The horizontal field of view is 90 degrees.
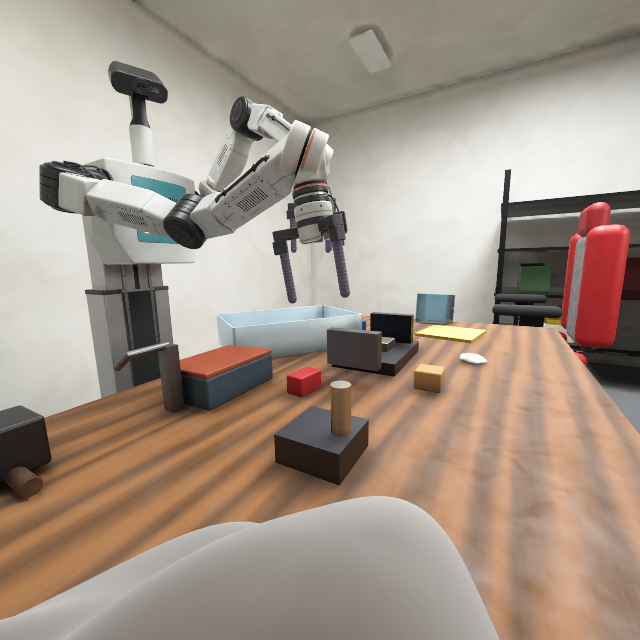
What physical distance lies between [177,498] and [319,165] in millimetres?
502

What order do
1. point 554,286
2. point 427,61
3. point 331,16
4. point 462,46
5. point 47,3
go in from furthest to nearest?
point 554,286 > point 427,61 > point 462,46 > point 331,16 > point 47,3

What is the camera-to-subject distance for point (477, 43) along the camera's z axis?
8.445 feet

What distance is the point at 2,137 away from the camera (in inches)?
63.21

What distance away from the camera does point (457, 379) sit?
519 mm

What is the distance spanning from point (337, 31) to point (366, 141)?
1.327m

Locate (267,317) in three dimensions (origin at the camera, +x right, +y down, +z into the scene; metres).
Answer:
(-0.139, -0.007, 0.836)

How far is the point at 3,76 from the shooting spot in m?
1.594

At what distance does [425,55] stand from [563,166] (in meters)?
1.572

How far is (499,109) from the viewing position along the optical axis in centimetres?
300.5

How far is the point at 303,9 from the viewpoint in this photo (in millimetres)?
2196

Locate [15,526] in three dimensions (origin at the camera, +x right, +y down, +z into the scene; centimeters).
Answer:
(-23.1, 15.6, 23.9)

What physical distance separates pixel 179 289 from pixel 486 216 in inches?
118.44

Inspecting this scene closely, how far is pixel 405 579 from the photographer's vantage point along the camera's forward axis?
81 mm

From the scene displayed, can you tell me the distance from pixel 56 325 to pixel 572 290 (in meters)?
2.969

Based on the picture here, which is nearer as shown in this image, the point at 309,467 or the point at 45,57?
the point at 309,467

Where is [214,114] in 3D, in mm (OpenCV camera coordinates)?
(-915, -1782, 2735)

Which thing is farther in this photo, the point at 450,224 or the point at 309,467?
the point at 450,224

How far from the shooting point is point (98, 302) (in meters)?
1.089

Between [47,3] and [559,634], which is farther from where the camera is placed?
[47,3]

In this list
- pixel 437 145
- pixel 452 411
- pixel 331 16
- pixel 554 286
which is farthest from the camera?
pixel 437 145

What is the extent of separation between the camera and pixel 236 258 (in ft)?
10.103

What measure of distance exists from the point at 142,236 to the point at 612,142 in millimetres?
3675
